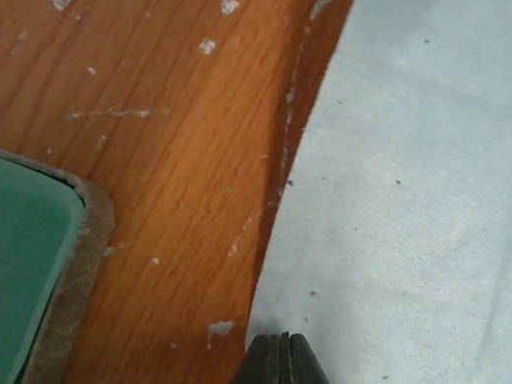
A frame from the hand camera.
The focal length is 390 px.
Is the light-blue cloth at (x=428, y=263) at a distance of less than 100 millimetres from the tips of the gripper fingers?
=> yes
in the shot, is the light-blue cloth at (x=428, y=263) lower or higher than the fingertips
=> higher
